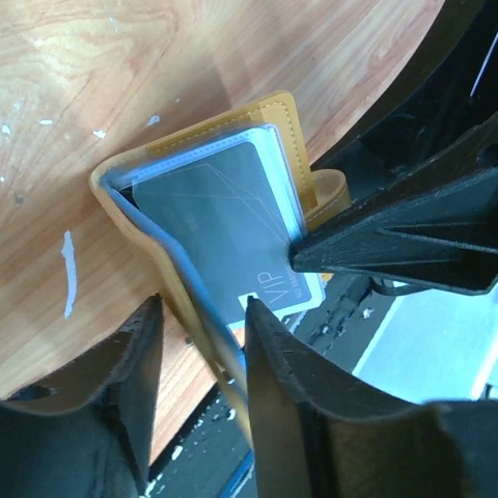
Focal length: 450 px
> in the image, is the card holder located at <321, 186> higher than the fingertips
Yes.
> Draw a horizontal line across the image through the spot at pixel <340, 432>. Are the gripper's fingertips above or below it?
Above.
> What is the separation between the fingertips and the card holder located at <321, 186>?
8.2 cm.
